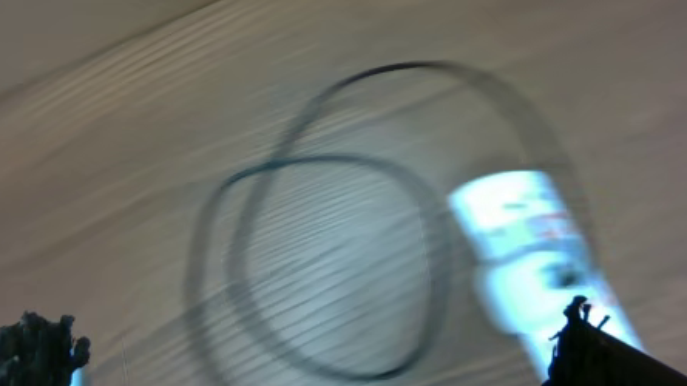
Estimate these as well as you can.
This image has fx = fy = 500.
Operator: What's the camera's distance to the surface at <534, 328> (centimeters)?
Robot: 36.4 cm
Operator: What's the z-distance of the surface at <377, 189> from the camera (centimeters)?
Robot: 42.1 cm
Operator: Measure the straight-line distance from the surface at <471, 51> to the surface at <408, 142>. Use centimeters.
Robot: 9.9 cm
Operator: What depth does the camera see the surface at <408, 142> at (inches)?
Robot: 16.8 in
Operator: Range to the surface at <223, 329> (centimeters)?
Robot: 41.2 cm
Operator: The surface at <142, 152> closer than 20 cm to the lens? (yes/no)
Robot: no
